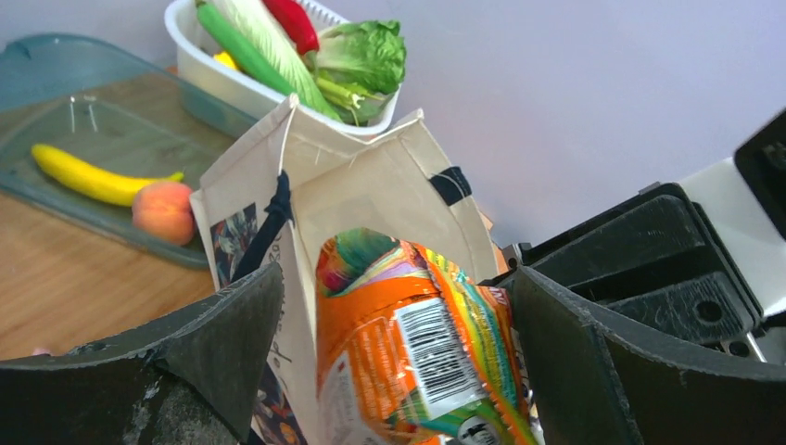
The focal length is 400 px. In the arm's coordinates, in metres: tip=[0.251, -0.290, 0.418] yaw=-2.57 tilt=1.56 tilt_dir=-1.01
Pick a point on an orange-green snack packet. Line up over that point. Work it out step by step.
Orange-green snack packet: pixel (418, 373)
Spot straight below the gripper: (396, 272)
Error right in the image ≈ 0.000 m
Error up in the image ≈ -0.042 m
Image right, in the arm's axes = (cos(yaw), sin(yaw)) = (cos(-2.57), sin(-2.57)) = (-0.841, -0.541)
Image up, in the arm's axes = (-sin(yaw), cos(yaw)) = (0.541, -0.841)
Move = error right * image right + error up * image up = 0.000 * (-0.841, -0.541) + (-0.042) * (0.541, -0.841) = (-0.023, 0.035) m
New position = tip + move = (0.251, -0.290) + (-0.023, 0.035) = (0.228, -0.255) m
Length of the move = sqrt((-0.023)^2 + 0.035^2) = 0.042 m
Lined up before the move (within 0.02 m)? 0.042 >= 0.02, so no
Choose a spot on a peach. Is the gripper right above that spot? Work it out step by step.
Peach: pixel (162, 204)
Spot straight below the gripper: (396, 272)
Error right in the image ≈ -0.149 m
Error up in the image ≈ 0.230 m
Image right, in the arm's axes = (cos(yaw), sin(yaw)) = (cos(-2.57), sin(-2.57)) = (-0.841, -0.541)
Image up, in the arm's axes = (-sin(yaw), cos(yaw)) = (0.541, -0.841)
Move = error right * image right + error up * image up = -0.149 * (-0.841, -0.541) + 0.230 * (0.541, -0.841) = (0.250, -0.113) m
New position = tip + move = (0.251, -0.290) + (0.250, -0.113) = (0.501, -0.403) m
Length of the move = sqrt(0.250^2 + (-0.113)^2) = 0.274 m
Lined up (within 0.02 m)? 0.274 >= 0.02, so no
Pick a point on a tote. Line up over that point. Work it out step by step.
Tote: pixel (255, 199)
Spot straight below the gripper: (396, 272)
Error right in the image ≈ -0.053 m
Error up in the image ≈ 0.145 m
Image right, in the arm's axes = (cos(yaw), sin(yaw)) = (cos(-2.57), sin(-2.57)) = (-0.841, -0.541)
Image up, in the arm's axes = (-sin(yaw), cos(yaw)) = (0.541, -0.841)
Move = error right * image right + error up * image up = -0.053 * (-0.841, -0.541) + 0.145 * (0.541, -0.841) = (0.123, -0.093) m
New position = tip + move = (0.251, -0.290) + (0.123, -0.093) = (0.374, -0.383) m
Length of the move = sqrt(0.123^2 + (-0.093)^2) = 0.154 m
Lined up before the move (within 0.02 m)? 0.154 >= 0.02, so no
